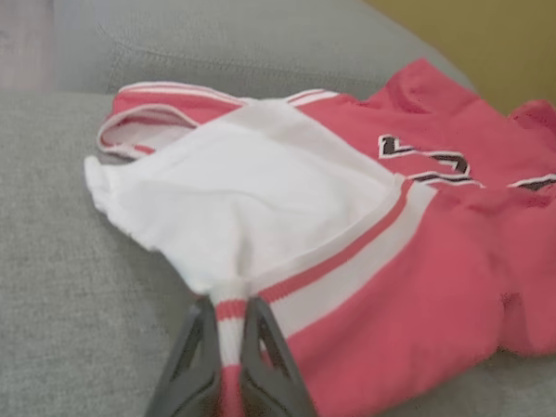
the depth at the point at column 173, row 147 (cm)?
approx. 18.9 cm
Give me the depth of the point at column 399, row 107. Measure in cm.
approx. 32.2 cm
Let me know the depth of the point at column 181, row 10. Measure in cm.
approx. 53.8 cm
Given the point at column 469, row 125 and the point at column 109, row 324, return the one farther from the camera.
the point at column 469, row 125
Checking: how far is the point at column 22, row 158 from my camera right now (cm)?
approx. 18.5 cm
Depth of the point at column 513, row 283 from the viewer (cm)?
approx. 17.2 cm
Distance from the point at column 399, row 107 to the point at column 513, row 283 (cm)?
approx. 17.7 cm
